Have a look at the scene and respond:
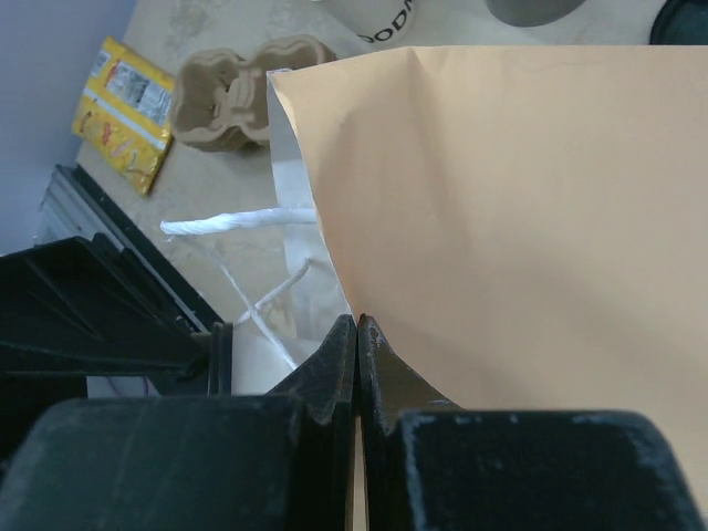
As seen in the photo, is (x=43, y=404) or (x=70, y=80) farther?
(x=70, y=80)

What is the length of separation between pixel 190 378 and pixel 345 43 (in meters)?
0.427

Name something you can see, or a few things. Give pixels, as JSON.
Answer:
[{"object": "tan paper bag", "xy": [509, 221]}]

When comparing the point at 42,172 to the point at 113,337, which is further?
the point at 42,172

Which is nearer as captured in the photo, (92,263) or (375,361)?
(375,361)

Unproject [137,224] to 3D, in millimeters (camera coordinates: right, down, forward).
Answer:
(-339, -73, 651)

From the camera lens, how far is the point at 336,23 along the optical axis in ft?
1.589

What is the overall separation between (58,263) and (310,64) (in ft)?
1.092

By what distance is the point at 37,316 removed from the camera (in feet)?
0.547

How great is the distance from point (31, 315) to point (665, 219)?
0.315 m

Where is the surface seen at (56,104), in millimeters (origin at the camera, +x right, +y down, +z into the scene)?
(-505, -277, 710)

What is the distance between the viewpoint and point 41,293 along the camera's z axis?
17.0 centimetres

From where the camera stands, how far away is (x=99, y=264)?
0.187 meters

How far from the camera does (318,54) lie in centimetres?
40.9

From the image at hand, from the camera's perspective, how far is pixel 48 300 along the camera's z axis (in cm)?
17.1

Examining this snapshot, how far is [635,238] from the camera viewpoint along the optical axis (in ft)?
0.809

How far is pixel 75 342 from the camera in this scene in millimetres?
164

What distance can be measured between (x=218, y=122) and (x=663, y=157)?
0.453 metres
